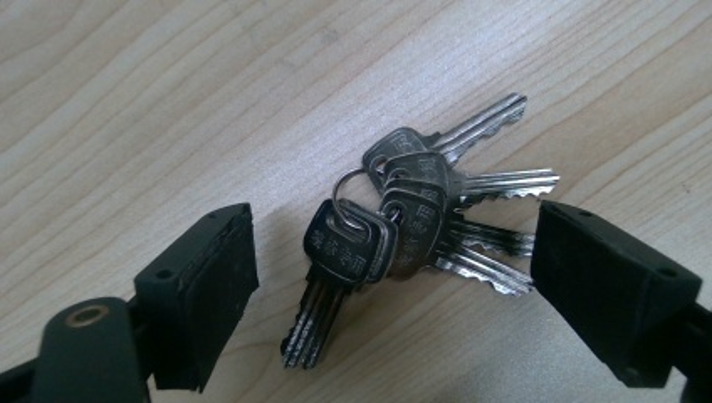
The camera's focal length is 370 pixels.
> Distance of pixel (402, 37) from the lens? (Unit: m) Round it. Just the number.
0.11
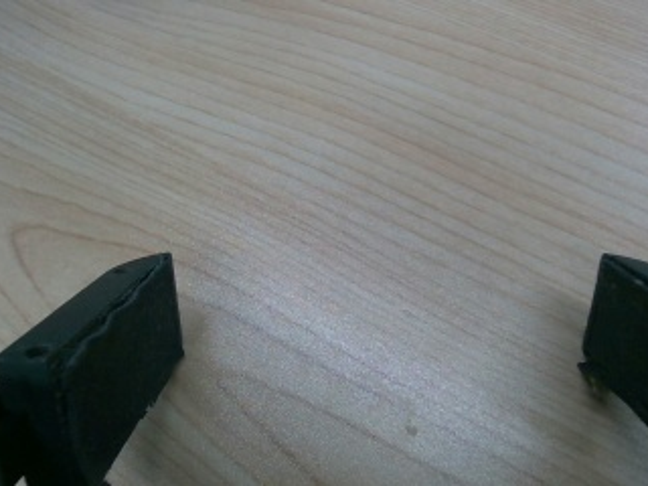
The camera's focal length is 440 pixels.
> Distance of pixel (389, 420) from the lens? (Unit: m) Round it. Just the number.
0.09
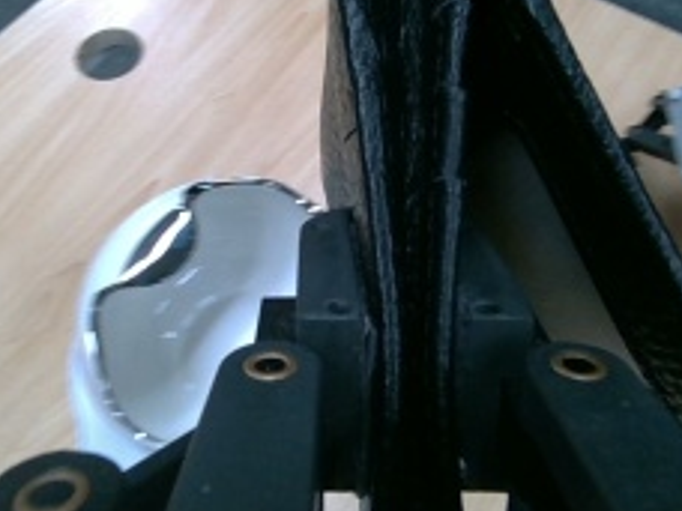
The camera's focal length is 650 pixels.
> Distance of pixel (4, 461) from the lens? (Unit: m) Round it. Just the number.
0.35
